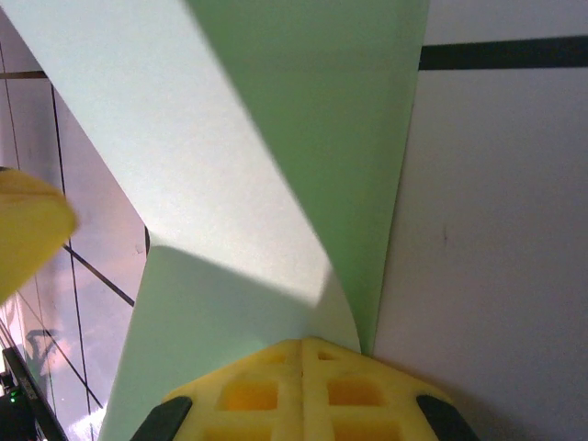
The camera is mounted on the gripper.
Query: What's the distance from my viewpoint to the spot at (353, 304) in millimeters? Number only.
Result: 80
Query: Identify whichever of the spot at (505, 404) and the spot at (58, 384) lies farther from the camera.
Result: spot at (58, 384)
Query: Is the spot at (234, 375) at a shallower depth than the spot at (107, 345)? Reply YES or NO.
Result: YES
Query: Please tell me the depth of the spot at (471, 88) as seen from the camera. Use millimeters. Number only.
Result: 58
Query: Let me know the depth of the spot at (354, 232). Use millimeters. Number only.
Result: 76
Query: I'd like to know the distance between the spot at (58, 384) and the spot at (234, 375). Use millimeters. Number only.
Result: 323
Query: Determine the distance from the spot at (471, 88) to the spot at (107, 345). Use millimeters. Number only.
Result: 216
